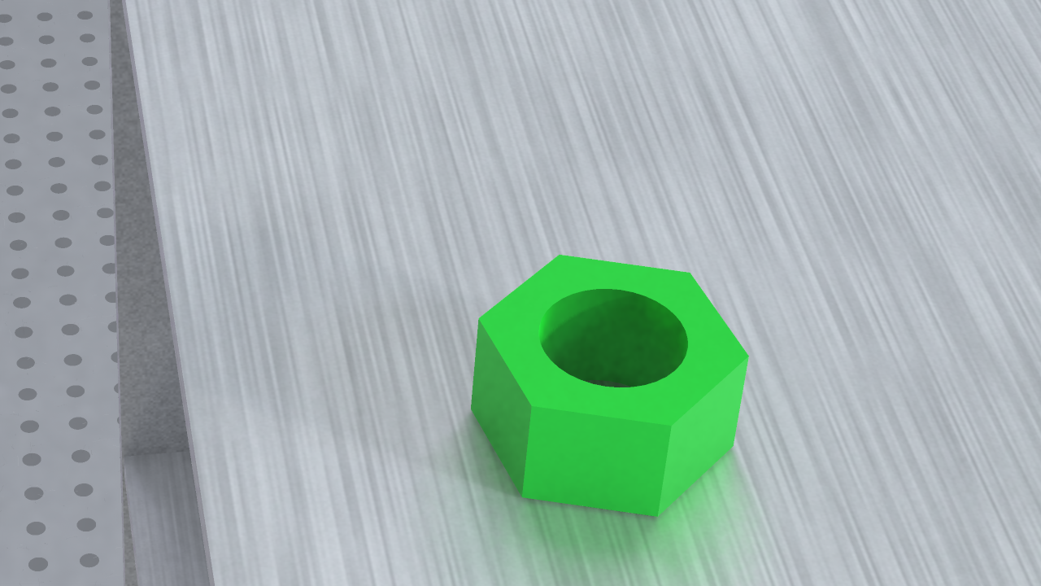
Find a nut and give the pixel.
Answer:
(598,425)

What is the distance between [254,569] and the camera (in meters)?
0.420

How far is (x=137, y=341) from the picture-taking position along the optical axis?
2.122 ft

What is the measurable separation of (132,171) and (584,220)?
0.157 meters

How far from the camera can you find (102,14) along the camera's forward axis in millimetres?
2784

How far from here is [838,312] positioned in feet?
1.572

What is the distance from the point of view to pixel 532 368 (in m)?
0.430

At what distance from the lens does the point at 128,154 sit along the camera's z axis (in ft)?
2.003

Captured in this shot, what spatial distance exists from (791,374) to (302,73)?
0.120 metres

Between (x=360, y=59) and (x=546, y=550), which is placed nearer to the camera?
(x=546, y=550)

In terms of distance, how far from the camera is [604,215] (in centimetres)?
49.5

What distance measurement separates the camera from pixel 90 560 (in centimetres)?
219.2

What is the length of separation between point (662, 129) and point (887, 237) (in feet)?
0.164

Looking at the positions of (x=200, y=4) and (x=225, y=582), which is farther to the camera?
(x=200, y=4)

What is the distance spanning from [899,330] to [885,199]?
3.8cm

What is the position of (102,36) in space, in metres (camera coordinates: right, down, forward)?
(-0.427, -0.263, 2.754)

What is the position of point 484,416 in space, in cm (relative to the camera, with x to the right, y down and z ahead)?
(-0.6, 2.0, 44.6)

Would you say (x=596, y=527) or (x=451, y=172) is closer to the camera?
(x=596, y=527)
